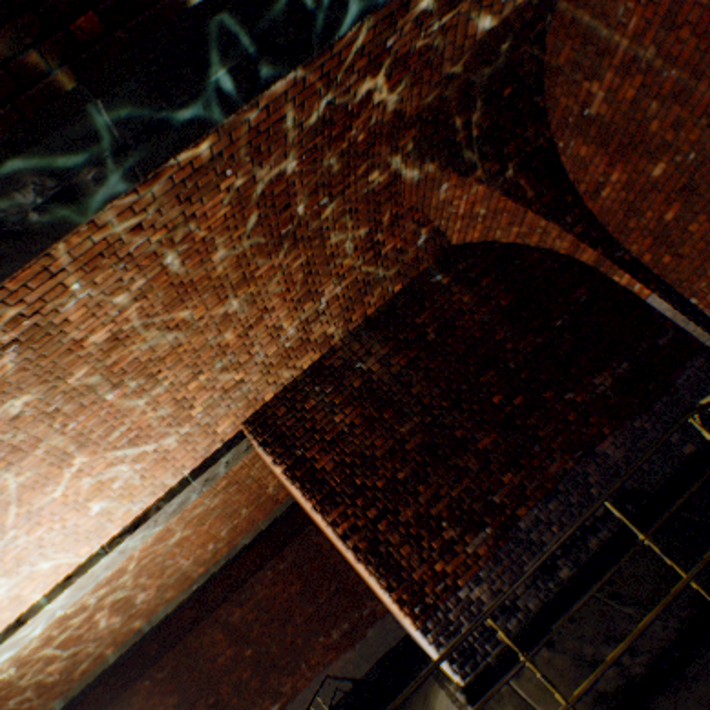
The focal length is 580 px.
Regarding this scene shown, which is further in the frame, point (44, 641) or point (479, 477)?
point (44, 641)

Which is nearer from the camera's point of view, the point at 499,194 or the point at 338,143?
the point at 338,143

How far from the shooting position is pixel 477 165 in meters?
6.82

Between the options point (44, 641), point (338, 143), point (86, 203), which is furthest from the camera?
point (44, 641)

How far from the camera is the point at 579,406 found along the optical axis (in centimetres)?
712

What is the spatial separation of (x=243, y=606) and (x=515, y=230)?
12.5m

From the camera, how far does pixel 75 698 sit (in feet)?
34.7

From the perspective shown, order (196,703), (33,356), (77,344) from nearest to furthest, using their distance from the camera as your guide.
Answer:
(33,356), (77,344), (196,703)

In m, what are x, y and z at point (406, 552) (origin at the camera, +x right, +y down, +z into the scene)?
(0.54, 2.21, 6.49)

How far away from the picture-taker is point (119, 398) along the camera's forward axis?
536cm

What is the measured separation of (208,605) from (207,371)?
11.2 m

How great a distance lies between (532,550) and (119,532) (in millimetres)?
4754

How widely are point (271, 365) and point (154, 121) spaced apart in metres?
4.13

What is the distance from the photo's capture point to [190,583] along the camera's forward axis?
1112 cm

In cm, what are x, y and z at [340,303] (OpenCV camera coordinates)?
(-21, -60, 706)

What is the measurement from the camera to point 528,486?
22.2 ft

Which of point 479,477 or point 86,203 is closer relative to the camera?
point 86,203

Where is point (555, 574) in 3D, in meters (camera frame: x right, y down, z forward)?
(2.13, 2.37, 6.39)

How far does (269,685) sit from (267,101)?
15.1m

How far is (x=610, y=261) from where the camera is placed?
24.8 ft

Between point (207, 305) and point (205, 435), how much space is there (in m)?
2.04

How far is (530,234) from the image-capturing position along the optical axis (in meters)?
7.78

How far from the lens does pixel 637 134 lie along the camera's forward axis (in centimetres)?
641
